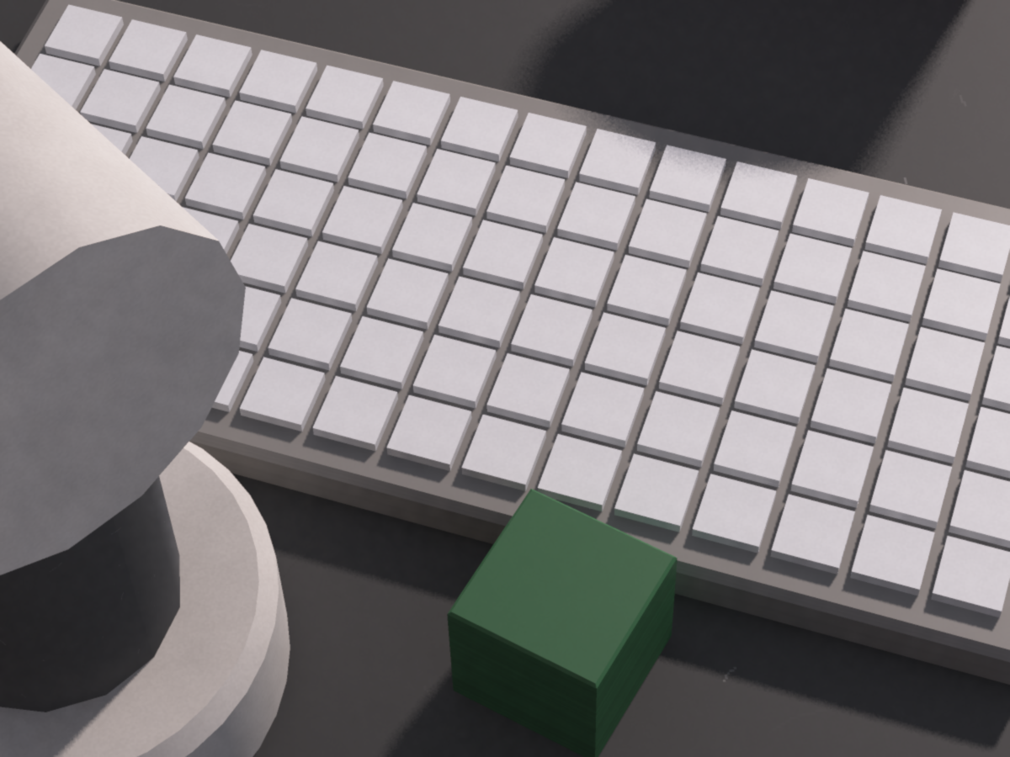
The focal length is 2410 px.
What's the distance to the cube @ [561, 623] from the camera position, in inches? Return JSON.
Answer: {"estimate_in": 20.7}
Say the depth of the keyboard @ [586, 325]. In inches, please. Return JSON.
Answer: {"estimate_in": 23.5}
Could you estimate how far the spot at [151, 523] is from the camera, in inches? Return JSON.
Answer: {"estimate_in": 19.7}
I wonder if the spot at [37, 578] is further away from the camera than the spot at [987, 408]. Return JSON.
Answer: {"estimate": false}
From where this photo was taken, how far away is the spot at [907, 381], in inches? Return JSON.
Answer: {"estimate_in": 23.1}
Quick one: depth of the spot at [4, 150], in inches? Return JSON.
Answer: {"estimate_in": 16.1}
